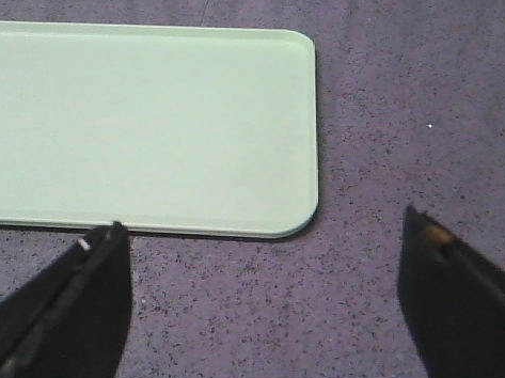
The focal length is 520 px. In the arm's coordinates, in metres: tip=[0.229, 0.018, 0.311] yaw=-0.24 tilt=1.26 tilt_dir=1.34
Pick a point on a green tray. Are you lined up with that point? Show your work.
Green tray: at (117, 123)
Spot straight below the gripper: below the image
Gap right in the image ≈ -0.130 m
Gap up in the image ≈ 0.281 m
Image right, in the arm's axes = (cos(yaw), sin(yaw)) = (cos(-0.24), sin(-0.24)) = (0.971, -0.238)
Image up, in the arm's axes = (-sin(yaw), cos(yaw)) = (0.238, 0.971)
Move = gap right · image right + gap up · image up = -0.130 · (0.971, -0.238) + 0.281 · (0.238, 0.971) = (-0.059, 0.304) m
Target = tip + move = (0.229, 0.018) + (-0.059, 0.304) = (0.170, 0.322) m
Distance to move = √((-0.059)² + 0.304²) = 0.310 m
Lined up (within 0.02 m)? 0.310 ≥ 0.02, so no
